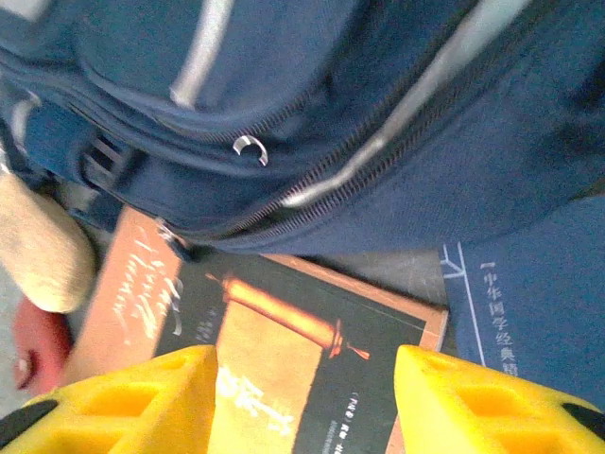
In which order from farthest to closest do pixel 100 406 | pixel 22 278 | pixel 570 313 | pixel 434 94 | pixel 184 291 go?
pixel 22 278
pixel 184 291
pixel 570 313
pixel 434 94
pixel 100 406

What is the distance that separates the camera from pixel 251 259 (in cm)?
18.8

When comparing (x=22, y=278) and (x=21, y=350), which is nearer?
(x=22, y=278)

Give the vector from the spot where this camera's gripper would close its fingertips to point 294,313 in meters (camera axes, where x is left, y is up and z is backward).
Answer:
(0.006, -0.006, -0.078)

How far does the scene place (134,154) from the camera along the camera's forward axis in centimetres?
18.7

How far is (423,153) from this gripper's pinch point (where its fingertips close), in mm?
65

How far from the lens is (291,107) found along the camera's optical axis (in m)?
0.119

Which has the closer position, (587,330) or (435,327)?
(587,330)

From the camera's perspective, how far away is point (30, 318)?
30.8cm

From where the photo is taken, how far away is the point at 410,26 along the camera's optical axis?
0.102 m

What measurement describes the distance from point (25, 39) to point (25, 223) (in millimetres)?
138

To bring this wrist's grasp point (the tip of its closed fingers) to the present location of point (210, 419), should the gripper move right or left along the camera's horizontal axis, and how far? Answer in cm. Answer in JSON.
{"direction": "left", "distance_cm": 2.4}

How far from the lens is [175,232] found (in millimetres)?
167

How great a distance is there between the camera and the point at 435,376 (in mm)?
72

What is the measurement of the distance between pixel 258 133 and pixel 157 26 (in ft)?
0.210

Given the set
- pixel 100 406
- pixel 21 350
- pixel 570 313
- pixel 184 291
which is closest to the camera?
pixel 100 406

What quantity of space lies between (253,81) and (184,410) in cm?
9.7

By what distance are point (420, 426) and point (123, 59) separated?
17.2 cm

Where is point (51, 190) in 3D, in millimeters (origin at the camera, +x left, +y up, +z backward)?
(214, 28, -308)

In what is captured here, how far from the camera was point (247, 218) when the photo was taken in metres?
0.135

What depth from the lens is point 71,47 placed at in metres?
0.191

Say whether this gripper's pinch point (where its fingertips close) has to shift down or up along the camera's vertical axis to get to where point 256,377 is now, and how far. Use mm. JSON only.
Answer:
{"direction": "down", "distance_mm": 39}

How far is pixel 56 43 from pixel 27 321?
235mm

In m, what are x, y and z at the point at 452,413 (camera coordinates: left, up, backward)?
(-0.024, -0.031, -0.061)

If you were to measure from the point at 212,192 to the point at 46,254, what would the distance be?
0.185m

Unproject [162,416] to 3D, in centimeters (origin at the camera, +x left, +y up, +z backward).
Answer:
(2.4, -3.2, -6.1)
